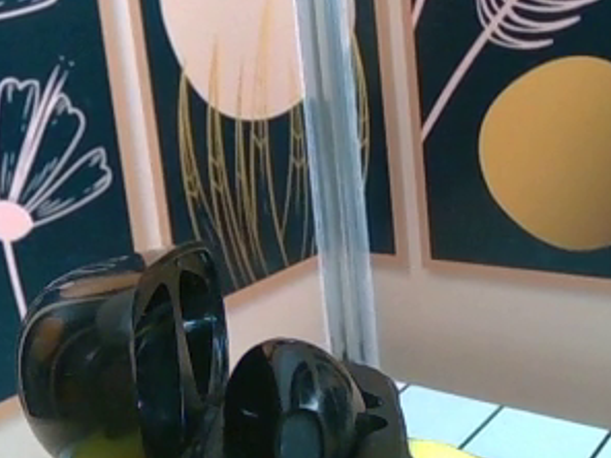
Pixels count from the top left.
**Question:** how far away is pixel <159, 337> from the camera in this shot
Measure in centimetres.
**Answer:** 7.7

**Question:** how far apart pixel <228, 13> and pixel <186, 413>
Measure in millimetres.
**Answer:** 733

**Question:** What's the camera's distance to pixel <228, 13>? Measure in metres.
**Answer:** 0.773

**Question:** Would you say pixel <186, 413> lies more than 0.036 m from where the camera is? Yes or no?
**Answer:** Yes.

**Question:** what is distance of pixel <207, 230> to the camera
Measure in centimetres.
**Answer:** 77.4

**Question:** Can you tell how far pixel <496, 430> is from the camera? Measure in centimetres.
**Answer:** 73.2

